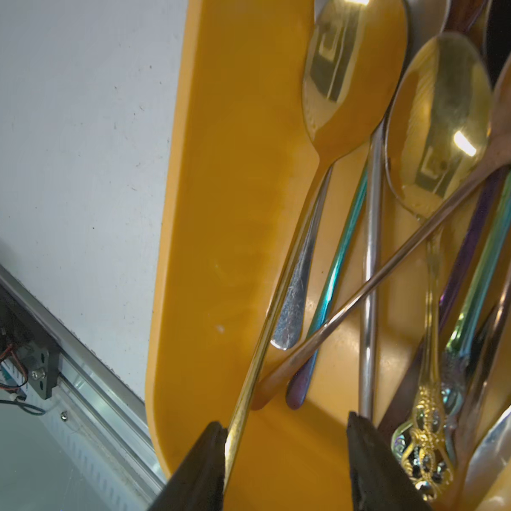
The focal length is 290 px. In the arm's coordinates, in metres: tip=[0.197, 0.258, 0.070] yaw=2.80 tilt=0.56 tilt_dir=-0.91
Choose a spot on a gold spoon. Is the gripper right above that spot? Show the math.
Gold spoon: at (344, 88)
Going straight down, the gripper lands at: (327, 352)
Error right in the picture ≈ 0.007 m
Error up in the picture ≈ 0.108 m
Picture right, in the arm's axes = (cos(yaw), sin(yaw)) = (cos(2.80), sin(2.80)) = (-0.942, 0.335)
Picture up, in the arm's axes = (-sin(yaw), cos(yaw)) = (-0.335, -0.942)
Move = error right × picture right + error up × picture up = 0.007 × (-0.942, 0.335) + 0.108 × (-0.335, -0.942) = (-0.043, -0.099) m
New position = tip + move = (0.197, 0.258) + (-0.043, -0.099) = (0.154, 0.159) m
Length of the move = √((-0.043)² + (-0.099)²) = 0.108 m
Lined up (within 0.02 m)? 0.108 ≥ 0.02, so no
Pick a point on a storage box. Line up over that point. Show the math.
Storage box: at (216, 221)
Going straight down, the gripper lands at: (327, 352)
Error right in the picture ≈ -0.040 m
Error up in the picture ≈ 0.063 m
Picture right, in the arm's axes = (cos(yaw), sin(yaw)) = (cos(2.80), sin(2.80)) = (-0.942, 0.335)
Picture up, in the arm's axes = (-sin(yaw), cos(yaw)) = (-0.335, -0.942)
Move = error right × picture right + error up × picture up = -0.040 × (-0.942, 0.335) + 0.063 × (-0.335, -0.942) = (0.017, -0.073) m
New position = tip + move = (0.197, 0.258) + (0.017, -0.073) = (0.214, 0.185) m
Length of the move = √(0.017² + (-0.073)²) = 0.075 m
Lined up already (within 0.02 m)? 0.075 ≥ 0.02, so no
